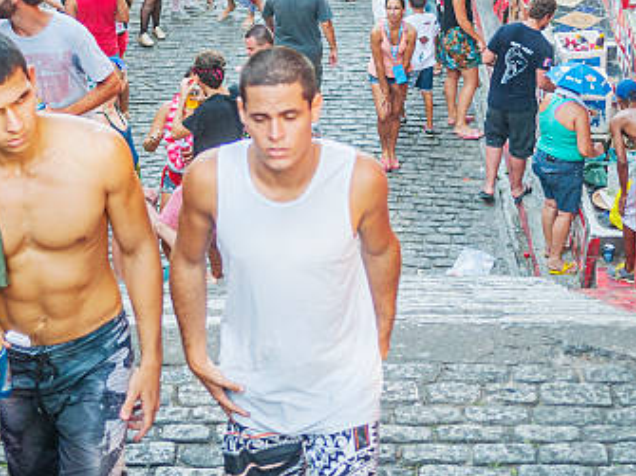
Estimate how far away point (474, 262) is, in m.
9.98
